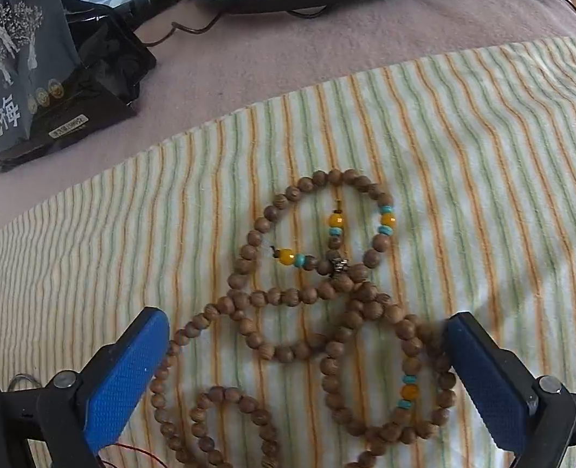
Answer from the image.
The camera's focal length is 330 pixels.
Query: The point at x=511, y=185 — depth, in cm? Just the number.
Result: 11.6
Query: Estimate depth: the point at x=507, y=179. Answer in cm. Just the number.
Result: 11.8
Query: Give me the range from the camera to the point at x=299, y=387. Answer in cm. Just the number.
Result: 11.5
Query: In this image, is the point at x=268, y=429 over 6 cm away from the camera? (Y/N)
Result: Y.
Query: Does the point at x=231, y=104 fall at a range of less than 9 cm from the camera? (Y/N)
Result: N.
